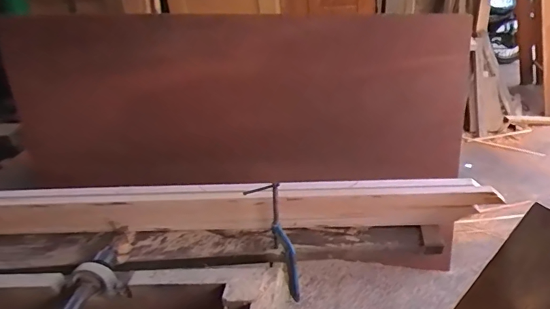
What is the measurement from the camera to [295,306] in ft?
6.219

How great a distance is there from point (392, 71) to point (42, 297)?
1.726 m

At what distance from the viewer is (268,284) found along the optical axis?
3.473ft

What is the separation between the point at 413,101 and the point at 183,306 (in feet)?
4.988

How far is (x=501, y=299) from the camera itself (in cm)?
98.7

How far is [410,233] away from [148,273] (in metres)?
0.717

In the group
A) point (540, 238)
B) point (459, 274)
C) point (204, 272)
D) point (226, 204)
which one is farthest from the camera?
point (459, 274)

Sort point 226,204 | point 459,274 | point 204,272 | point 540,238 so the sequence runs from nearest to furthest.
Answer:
point 540,238 → point 204,272 → point 226,204 → point 459,274

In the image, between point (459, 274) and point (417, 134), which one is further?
point (417, 134)

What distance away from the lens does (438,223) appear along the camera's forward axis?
1.184 metres

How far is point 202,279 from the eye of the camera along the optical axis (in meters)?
1.117

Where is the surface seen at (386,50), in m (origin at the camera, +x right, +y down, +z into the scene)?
(0.561, -0.515, 2.135)

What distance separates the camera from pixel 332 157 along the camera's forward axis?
228.5cm

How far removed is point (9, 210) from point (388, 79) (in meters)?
1.655

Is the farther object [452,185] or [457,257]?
[457,257]

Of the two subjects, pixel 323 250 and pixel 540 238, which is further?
pixel 323 250

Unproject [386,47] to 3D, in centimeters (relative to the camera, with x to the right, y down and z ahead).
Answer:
(56.0, -52.6, 213.0)

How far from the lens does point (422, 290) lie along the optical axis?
1.867 m

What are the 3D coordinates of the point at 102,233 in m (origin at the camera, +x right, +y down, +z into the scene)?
(-0.520, 0.246, 1.400)

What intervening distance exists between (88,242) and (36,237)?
19.3 centimetres

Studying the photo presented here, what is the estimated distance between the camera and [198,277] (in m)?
1.124

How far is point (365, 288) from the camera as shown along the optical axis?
6.381 ft

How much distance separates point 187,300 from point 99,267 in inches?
10.06
